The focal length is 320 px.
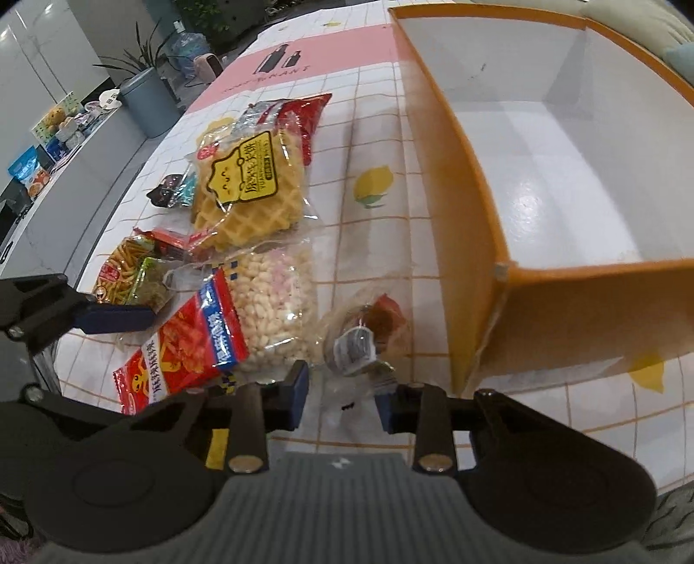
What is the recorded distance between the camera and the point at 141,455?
52 millimetres

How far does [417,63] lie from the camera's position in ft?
0.379

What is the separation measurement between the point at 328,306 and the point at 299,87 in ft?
1.158

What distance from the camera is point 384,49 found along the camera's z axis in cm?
41.3

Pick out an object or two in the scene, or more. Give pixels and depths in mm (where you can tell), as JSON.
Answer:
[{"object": "waffle packet", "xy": [247, 186], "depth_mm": 191}, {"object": "orange box", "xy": [473, 225]}, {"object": "small clear-wrapped brown snack", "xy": [364, 333]}, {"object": "tiled tablecloth", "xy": [372, 242], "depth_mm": 213}]

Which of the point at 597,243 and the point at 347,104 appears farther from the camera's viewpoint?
the point at 347,104

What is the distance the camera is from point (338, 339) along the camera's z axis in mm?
133

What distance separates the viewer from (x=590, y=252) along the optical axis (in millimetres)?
172

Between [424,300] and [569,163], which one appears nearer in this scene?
[424,300]

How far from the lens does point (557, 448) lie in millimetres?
54

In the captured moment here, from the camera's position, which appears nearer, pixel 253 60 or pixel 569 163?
pixel 569 163

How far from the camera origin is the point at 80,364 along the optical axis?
0.223m

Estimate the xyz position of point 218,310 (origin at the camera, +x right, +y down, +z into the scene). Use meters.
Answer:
(-0.067, 0.010, 0.167)

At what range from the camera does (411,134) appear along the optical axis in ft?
0.872

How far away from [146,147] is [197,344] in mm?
1868

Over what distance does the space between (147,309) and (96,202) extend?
1.606 m

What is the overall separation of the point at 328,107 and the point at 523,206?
245 millimetres

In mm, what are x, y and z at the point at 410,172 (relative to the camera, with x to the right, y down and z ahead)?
(54, -94, 240)
